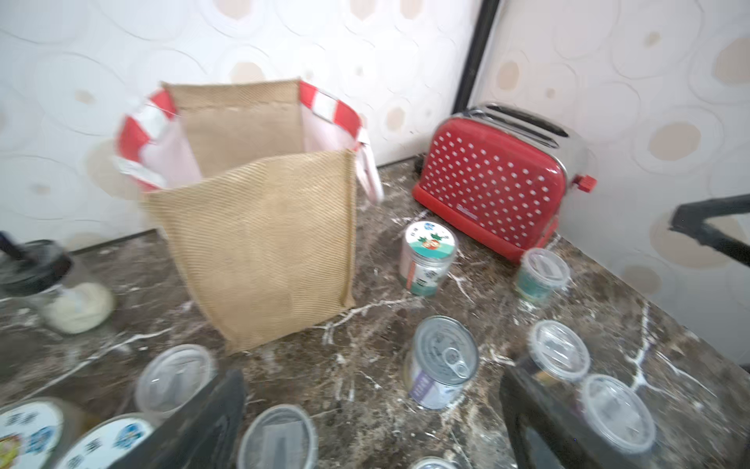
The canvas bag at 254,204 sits 207 millimetres from the gripper's fingertips.
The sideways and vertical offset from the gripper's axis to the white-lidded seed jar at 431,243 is 90 millimetres to the right and 105 millimetres down.
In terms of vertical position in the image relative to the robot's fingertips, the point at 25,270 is further up.
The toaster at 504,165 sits 425 millimetres from the gripper's fingertips.
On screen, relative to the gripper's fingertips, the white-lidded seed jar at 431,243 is higher.
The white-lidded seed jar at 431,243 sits 320 millimetres from the gripper's fingertips.
